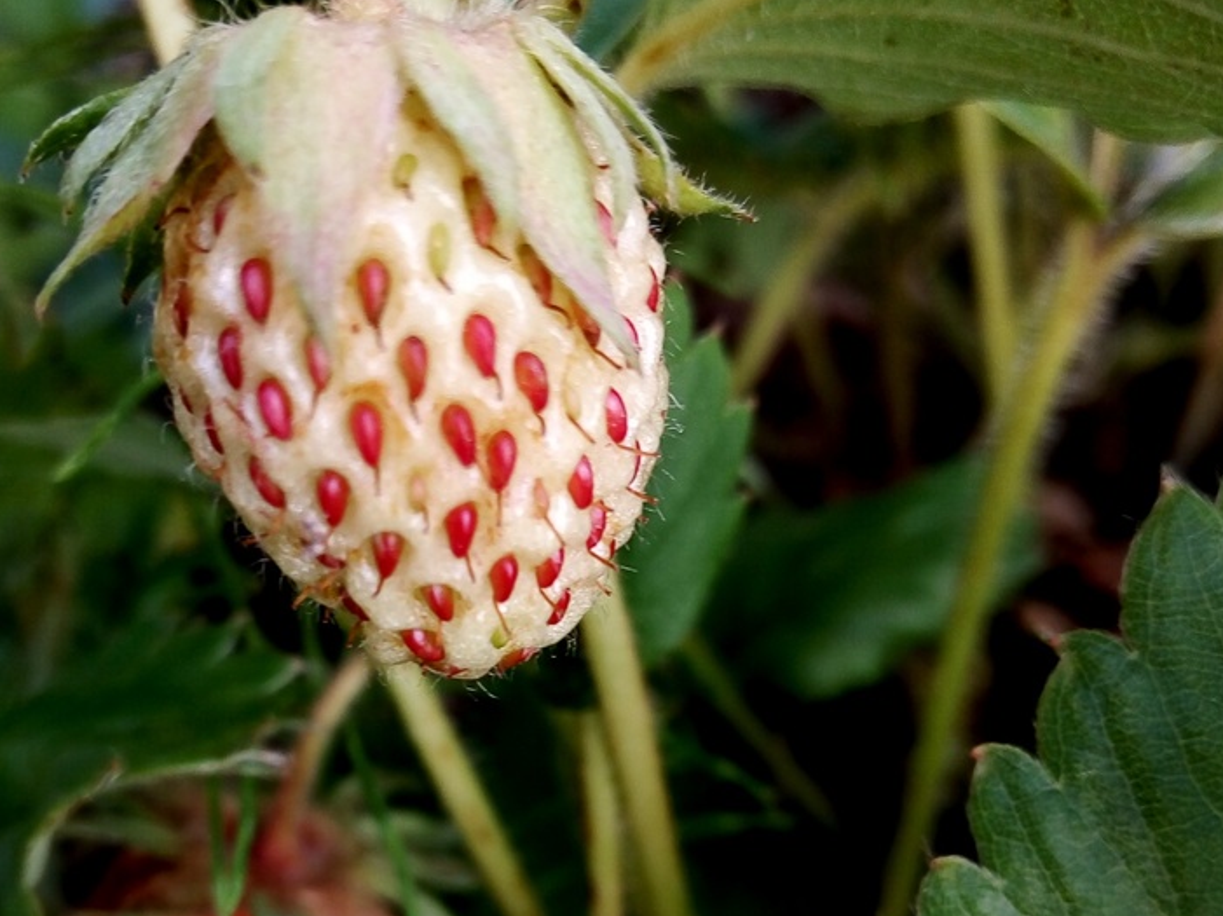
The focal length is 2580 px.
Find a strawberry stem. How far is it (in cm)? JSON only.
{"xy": [962, 656], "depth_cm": 14.8}
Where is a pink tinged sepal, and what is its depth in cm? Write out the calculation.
Pixel: (311, 145)
Endpoints: (304, 11), (328, 351)
Size in the image = sqrt((328 - 304)^2 + (351 - 11)^2) = 341 px
True size: about 1.3 cm
Depth = focal length * true size / size in the image = 2580 * 1.3 / 341 = 9.8 cm
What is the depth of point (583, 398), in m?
0.103
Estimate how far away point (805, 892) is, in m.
0.172
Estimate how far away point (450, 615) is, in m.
0.105
